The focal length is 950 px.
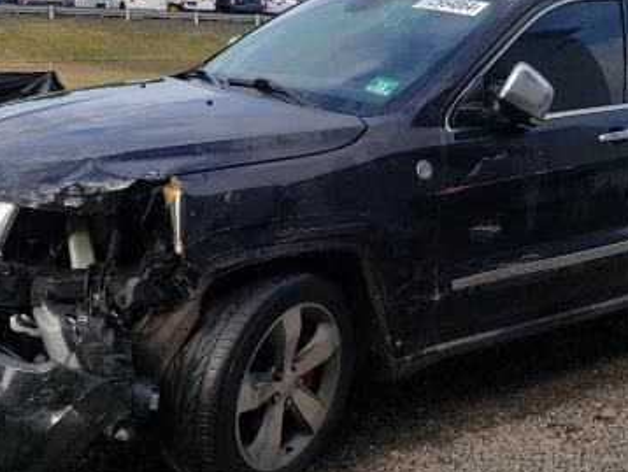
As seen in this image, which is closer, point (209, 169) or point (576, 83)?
point (209, 169)

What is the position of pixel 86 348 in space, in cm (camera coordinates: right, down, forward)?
(-70, 34, 293)

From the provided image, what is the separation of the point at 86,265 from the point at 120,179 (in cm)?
32

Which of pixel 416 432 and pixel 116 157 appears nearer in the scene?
pixel 116 157

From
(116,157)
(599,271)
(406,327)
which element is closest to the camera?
(116,157)

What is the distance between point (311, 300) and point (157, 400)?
0.64 metres

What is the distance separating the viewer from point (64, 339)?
9.64ft

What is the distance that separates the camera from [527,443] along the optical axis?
3975mm

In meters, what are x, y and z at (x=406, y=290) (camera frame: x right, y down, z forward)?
(0.35, 0.21, 3.56)

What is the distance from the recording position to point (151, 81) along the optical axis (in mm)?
4387

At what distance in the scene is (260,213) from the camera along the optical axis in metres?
3.10

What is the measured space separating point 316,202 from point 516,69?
0.96 meters

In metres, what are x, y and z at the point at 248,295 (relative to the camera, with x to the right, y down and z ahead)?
(-0.22, 0.20, 3.16)

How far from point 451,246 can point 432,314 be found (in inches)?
10.9

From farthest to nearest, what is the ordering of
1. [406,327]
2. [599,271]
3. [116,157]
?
[599,271] > [406,327] > [116,157]

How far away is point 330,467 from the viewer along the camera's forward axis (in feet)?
12.2

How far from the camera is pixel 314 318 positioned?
11.1ft

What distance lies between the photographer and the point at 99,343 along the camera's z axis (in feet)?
9.64

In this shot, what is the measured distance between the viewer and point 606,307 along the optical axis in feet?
14.5

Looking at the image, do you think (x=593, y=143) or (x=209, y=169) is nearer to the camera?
(x=209, y=169)

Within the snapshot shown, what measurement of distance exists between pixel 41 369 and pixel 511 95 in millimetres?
1930

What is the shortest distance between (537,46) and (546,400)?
5.41 feet

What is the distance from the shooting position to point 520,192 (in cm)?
382
